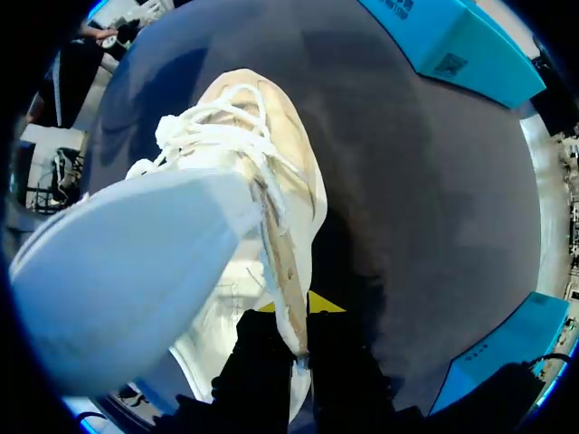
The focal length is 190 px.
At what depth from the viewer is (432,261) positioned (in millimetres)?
161

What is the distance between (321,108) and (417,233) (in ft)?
0.514

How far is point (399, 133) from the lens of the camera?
16.3 centimetres

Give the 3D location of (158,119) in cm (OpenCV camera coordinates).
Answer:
(-19.2, -13.7, 17.2)

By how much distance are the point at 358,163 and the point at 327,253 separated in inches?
3.43

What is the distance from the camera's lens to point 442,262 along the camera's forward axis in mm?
161

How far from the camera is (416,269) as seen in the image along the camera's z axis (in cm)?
16.2

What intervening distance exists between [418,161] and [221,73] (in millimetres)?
255

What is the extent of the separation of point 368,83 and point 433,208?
15.5cm

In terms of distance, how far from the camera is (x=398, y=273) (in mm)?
163

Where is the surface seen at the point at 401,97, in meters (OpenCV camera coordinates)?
(0.114, -0.145, 0.163)

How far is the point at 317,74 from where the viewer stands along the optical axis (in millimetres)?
166

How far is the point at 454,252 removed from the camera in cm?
16.0

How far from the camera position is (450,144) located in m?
0.160

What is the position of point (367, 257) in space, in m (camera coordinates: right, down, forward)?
(0.059, 0.032, 0.164)

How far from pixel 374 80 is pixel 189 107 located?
0.732 ft

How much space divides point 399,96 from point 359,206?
145 millimetres

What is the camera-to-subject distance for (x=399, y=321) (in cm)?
16.2
